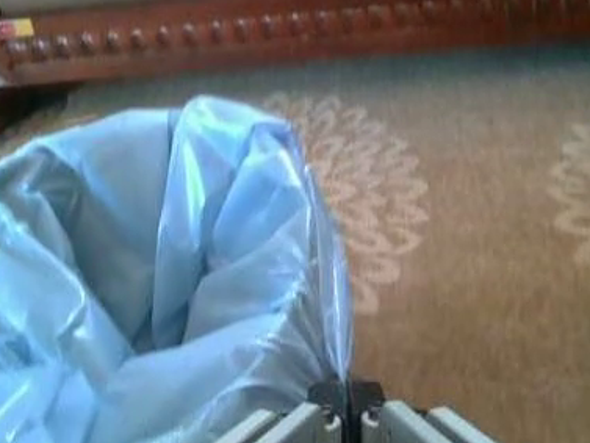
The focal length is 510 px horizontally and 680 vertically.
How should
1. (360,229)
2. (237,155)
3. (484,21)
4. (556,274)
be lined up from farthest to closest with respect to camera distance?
(484,21) → (360,229) → (556,274) → (237,155)

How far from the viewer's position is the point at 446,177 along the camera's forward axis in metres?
0.697

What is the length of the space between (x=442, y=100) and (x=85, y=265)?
638 millimetres

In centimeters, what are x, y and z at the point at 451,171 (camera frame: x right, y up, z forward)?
(21.8, 5.2, 70.6)

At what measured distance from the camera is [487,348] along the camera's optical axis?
51.8 centimetres

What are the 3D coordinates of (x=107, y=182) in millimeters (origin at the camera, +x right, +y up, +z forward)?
(-118, 18, 324)

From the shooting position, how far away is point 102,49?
2.577 ft

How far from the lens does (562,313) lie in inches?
21.01

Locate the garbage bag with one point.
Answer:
(118, 315)

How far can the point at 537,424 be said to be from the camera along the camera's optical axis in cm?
45.9

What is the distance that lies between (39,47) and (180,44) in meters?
0.218

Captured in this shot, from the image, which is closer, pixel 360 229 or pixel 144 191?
pixel 144 191

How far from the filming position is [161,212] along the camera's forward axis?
1.060 ft

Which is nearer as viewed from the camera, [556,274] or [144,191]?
[144,191]

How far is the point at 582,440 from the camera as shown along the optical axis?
0.444 m

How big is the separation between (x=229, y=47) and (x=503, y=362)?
50.7 cm

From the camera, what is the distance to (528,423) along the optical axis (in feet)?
1.515

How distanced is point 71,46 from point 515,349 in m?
0.694
